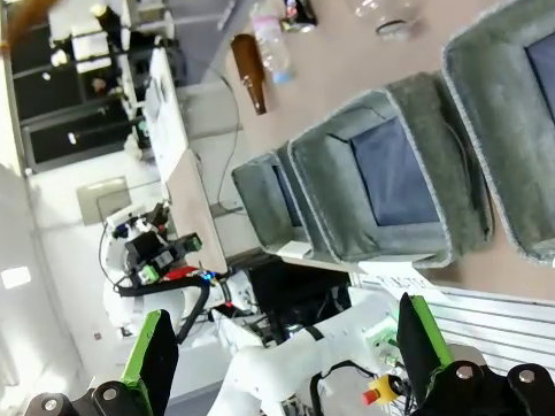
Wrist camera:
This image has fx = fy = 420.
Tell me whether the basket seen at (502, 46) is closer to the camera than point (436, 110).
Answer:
Yes.
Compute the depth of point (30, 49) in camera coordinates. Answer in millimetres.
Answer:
4469 millimetres.
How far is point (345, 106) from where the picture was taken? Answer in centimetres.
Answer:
It's roughly 50.8 centimetres from the lens.
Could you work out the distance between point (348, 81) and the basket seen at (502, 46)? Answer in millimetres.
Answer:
About 332 millimetres, straight-line.
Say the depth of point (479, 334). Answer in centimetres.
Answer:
71.4 centimetres from the camera.
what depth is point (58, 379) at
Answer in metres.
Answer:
Estimated at 3.694 metres.
